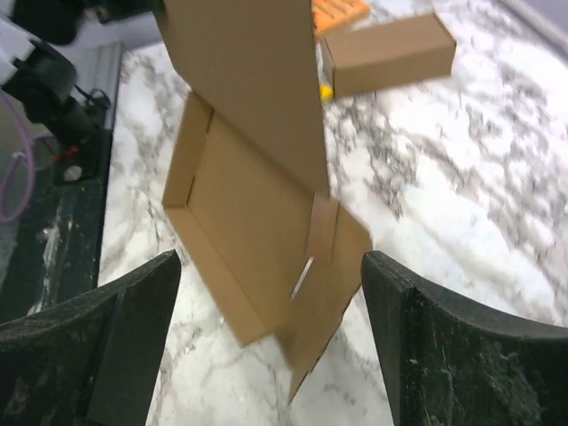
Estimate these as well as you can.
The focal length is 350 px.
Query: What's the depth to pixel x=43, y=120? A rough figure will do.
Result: approx. 51 cm
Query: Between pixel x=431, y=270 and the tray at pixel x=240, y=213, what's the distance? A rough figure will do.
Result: approx. 21 cm
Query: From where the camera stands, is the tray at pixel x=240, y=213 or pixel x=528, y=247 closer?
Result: the tray at pixel x=240, y=213
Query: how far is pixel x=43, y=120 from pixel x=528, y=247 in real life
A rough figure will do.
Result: approx. 66 cm
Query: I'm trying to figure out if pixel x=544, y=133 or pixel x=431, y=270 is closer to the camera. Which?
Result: pixel x=431, y=270
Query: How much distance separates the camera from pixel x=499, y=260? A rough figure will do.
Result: approx. 37 cm
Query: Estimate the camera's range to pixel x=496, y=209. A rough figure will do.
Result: approx. 40 cm
